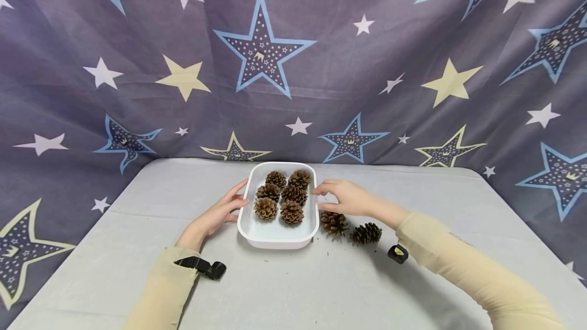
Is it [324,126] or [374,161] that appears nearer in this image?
[324,126]

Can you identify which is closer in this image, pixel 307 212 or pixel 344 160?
pixel 307 212

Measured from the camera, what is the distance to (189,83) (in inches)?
19.99

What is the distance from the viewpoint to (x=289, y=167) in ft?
1.980

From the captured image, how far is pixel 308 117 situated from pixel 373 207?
26.9 cm

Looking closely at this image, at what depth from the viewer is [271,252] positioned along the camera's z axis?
456 mm

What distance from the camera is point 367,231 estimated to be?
1.507 feet

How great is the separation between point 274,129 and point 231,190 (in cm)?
19.3

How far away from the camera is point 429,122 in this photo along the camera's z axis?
1.828 ft

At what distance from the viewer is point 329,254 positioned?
0.455 m

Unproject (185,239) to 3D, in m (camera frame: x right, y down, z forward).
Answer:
(-0.206, 0.150, 0.402)

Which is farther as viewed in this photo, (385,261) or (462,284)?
(385,261)

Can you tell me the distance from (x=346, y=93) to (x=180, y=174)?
504 millimetres

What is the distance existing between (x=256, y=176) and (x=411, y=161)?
47.3 cm

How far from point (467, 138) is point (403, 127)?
0.187 metres

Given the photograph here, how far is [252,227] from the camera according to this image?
47.9cm

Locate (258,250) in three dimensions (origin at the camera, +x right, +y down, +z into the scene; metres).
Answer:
(-0.084, 0.195, 0.457)

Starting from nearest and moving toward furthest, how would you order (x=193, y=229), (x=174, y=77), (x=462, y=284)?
(x=462, y=284) < (x=193, y=229) < (x=174, y=77)

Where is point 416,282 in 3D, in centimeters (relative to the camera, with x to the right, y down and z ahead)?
(22.4, 24.8, 42.2)

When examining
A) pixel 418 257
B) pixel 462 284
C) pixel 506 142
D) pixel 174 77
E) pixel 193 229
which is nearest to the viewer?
pixel 462 284

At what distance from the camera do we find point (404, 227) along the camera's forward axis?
1.132 feet

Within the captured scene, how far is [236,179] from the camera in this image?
0.602m

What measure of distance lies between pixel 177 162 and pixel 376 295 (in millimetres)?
640
